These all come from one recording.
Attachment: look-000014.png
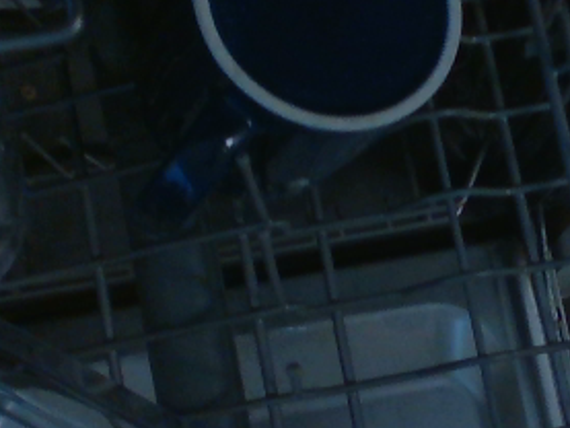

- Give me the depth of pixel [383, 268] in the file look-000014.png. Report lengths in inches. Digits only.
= 31.8
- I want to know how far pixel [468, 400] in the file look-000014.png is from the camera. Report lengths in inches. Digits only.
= 32.9
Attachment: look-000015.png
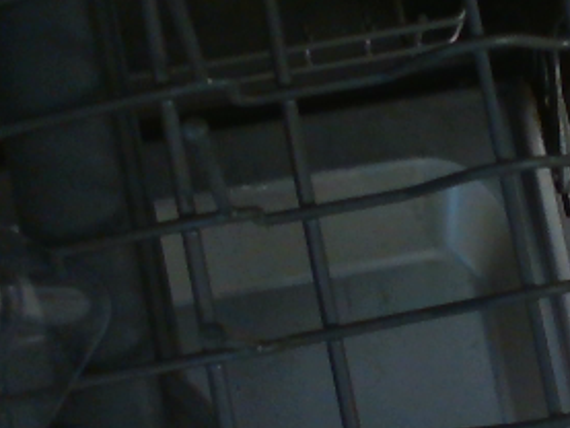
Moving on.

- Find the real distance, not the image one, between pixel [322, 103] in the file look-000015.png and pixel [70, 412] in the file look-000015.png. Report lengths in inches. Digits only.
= 15.0
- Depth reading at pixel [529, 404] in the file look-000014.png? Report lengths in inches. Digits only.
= 32.0
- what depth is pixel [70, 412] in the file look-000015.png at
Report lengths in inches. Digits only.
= 12.0
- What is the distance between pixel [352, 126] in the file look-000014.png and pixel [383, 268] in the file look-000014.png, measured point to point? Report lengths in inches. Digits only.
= 18.1
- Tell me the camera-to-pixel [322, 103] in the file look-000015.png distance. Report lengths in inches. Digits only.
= 26.1
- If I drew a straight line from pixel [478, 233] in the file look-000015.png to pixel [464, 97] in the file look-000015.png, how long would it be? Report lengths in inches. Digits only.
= 3.0
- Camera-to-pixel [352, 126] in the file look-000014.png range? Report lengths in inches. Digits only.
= 13.9
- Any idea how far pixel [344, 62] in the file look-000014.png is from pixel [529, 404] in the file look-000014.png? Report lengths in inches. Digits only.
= 19.7
